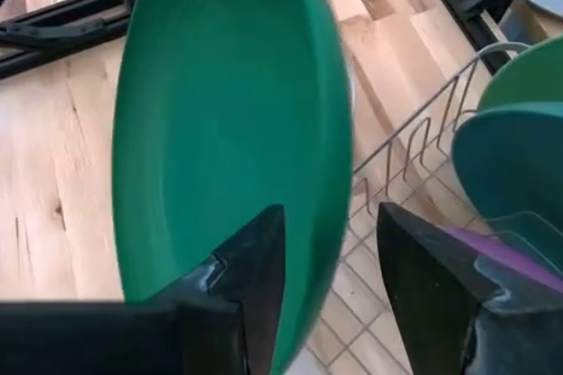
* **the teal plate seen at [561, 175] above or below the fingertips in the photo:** above
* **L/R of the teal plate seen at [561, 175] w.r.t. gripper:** right
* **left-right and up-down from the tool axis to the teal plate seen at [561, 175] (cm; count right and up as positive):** 18.4, -5.4
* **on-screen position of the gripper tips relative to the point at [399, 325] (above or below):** above
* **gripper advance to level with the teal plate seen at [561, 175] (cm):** 17.0
